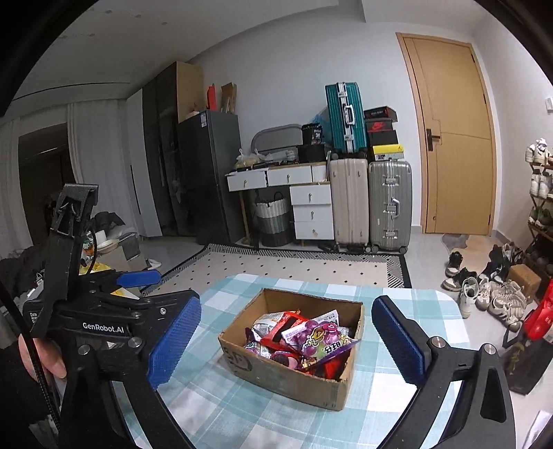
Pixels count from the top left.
straight-line distance the surface at column 144, row 92 to the surface at column 412, row 171:
3.41 m.
camera depth of the surface at column 416, row 229:
1.94 m.
camera proximity the surface at column 201, row 239 vs the surface at column 406, row 136:
The surface at column 406, row 136.
the surface at column 161, row 252 vs the surface at column 366, row 146 farther:
The surface at column 161, row 252.
camera depth of the surface at column 144, row 92:
1.85 m.
the surface at column 412, row 171 camera distance:
1.76 m.
